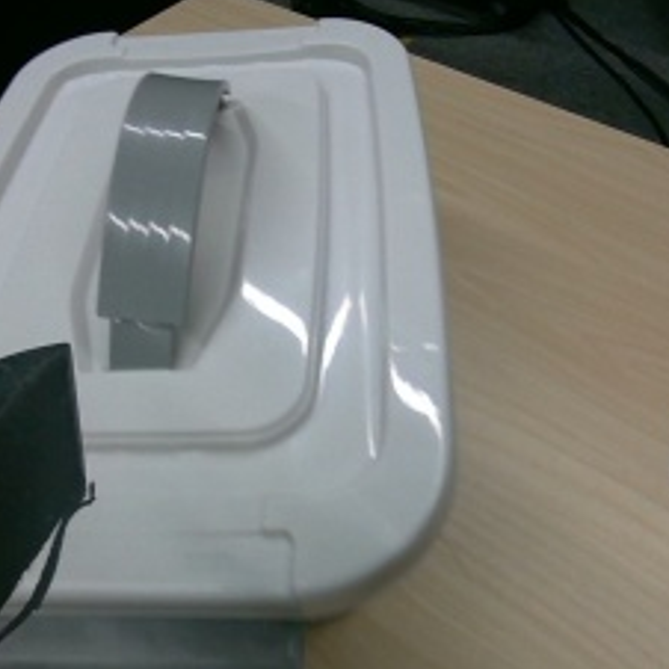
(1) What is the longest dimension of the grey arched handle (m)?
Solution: 0.101
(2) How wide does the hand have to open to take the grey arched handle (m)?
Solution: 0.027
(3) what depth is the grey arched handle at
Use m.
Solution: 0.210
